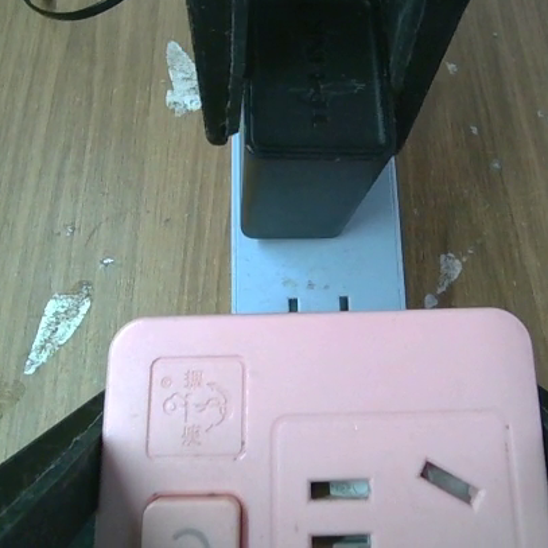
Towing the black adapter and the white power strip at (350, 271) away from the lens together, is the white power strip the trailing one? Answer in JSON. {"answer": "no"}
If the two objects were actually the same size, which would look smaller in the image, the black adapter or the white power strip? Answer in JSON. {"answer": "the white power strip"}
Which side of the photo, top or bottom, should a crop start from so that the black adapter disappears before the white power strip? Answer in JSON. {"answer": "top"}
